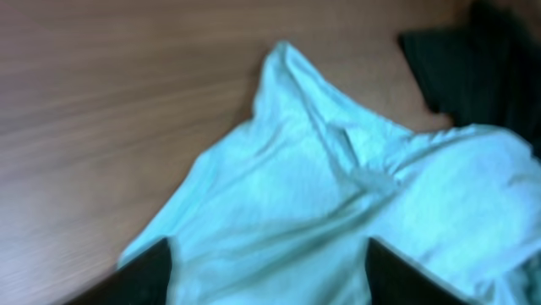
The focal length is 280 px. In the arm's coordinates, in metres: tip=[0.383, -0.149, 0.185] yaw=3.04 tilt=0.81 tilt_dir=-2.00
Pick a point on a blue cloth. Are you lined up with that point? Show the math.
Blue cloth: at (338, 195)
Where the gripper would land if lowered vertically: (206, 241)
Error right in the image ≈ 0.154 m
Error up in the image ≈ 0.055 m
Image right, in the arm's axes = (cos(yaw), sin(yaw)) = (cos(3.04), sin(3.04)) = (-0.995, 0.101)
Image up, in the arm's axes = (-sin(yaw), cos(yaw)) = (-0.101, -0.995)
Move = error right × image right + error up × image up = 0.154 × (-0.995, 0.101) + 0.055 × (-0.101, -0.995) = (-0.159, -0.039) m
New position = tip + move = (0.383, -0.149) + (-0.159, -0.039) = (0.224, -0.188) m
Distance to move = √((-0.159)² + (-0.039)²) = 0.164 m
Lined up (within 0.02 m)? 0.164 ≥ 0.02, so no
